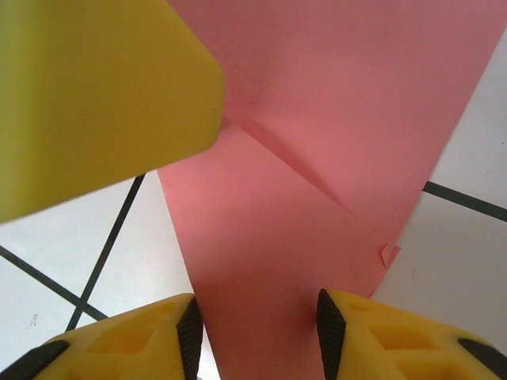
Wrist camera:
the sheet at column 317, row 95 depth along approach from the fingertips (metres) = 0.06
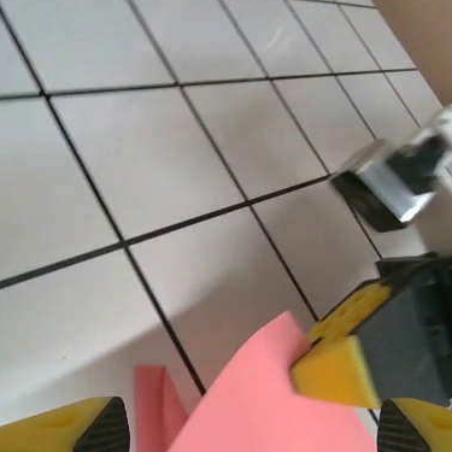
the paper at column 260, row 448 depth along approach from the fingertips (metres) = 0.08
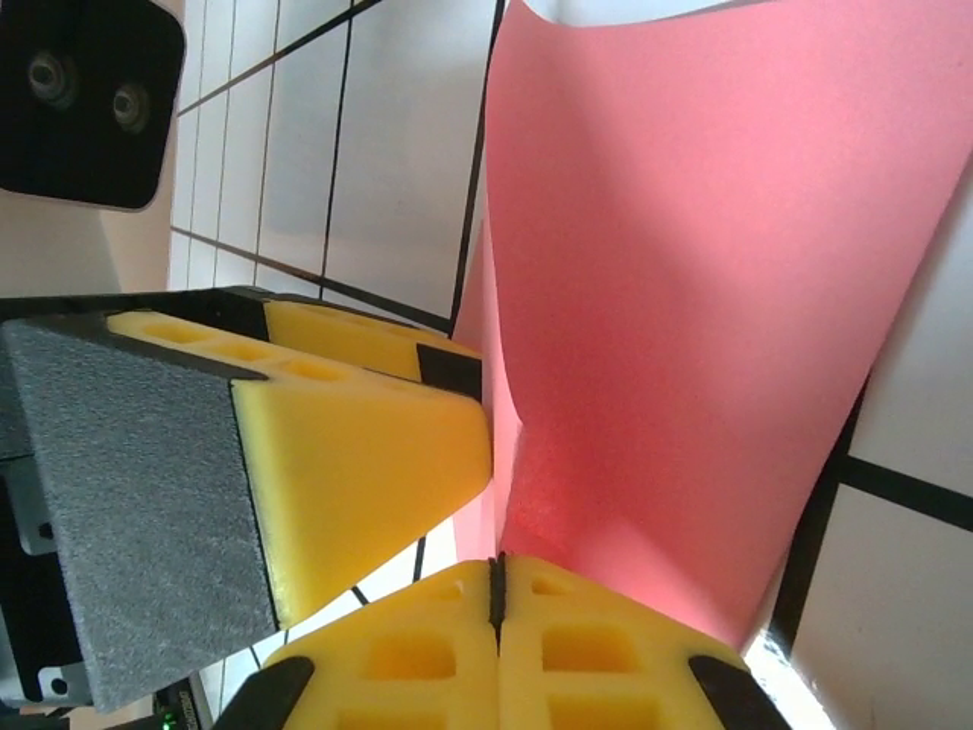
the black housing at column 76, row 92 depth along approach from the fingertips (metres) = 0.06
